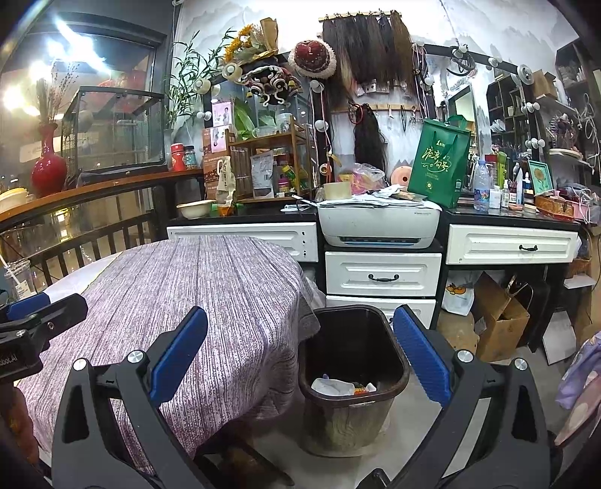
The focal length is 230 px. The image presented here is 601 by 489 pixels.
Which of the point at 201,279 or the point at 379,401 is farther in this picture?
the point at 201,279

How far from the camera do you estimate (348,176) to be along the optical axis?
89.1cm

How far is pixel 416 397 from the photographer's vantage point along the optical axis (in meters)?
0.74

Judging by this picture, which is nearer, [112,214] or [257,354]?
[257,354]

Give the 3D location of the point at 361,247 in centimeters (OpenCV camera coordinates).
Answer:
(21.3, 1.4, 79.4)

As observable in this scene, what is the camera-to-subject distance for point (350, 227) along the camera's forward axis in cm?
75.2

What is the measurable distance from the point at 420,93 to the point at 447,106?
0.17 metres

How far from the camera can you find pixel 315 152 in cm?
105.9

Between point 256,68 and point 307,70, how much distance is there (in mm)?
253

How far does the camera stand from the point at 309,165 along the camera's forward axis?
109.1 centimetres

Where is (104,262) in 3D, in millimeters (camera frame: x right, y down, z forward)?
(-668, 65, 569)

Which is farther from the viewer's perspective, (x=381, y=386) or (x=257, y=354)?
(x=381, y=386)

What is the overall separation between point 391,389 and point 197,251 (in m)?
0.59

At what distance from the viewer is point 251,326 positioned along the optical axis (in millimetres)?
278

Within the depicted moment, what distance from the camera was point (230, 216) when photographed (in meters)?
0.93

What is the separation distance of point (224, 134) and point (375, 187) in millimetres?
834

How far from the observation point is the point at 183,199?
1.51 meters

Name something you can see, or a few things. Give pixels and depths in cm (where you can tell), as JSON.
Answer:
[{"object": "dark trash bin", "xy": [353, 376], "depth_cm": 64.3}, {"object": "green bag", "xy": [439, 161], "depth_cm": 69.3}, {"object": "printer", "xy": [379, 225], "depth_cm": 71.2}, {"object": "white cabinet", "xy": [379, 274], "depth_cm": 79.7}, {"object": "cardboard box", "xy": [499, 320]}]
